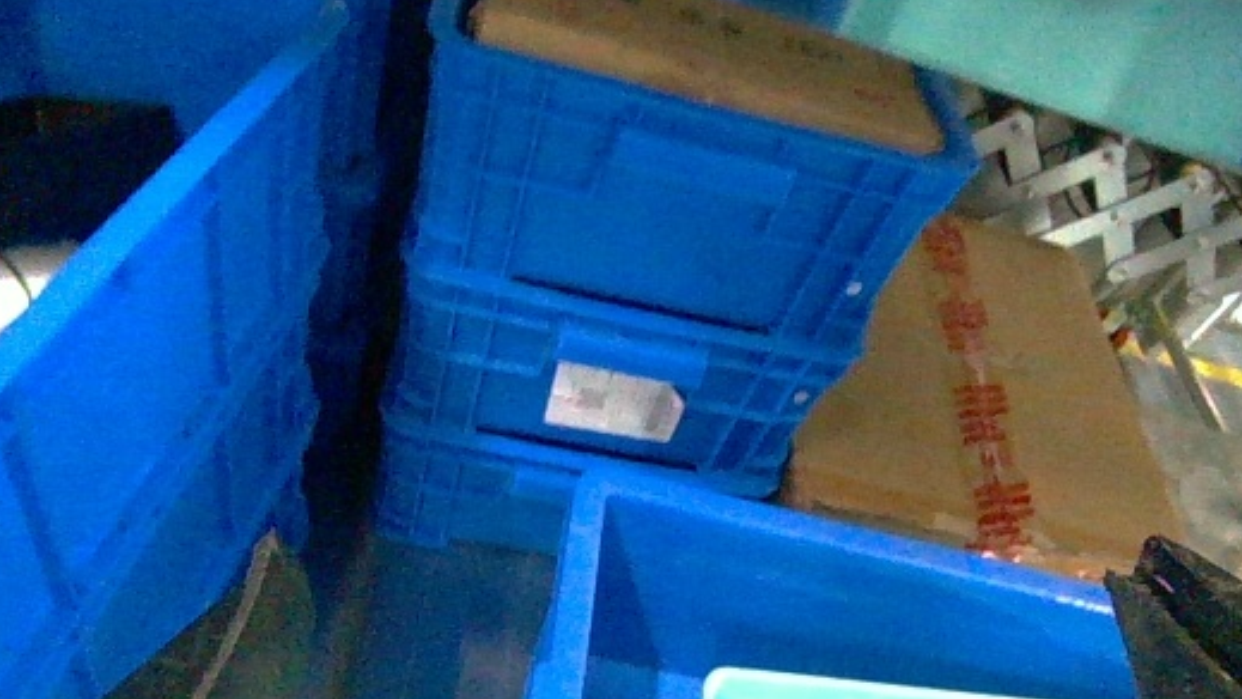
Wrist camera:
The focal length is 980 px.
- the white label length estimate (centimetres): 9
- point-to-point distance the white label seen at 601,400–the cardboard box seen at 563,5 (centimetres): 26
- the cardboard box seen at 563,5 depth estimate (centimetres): 55
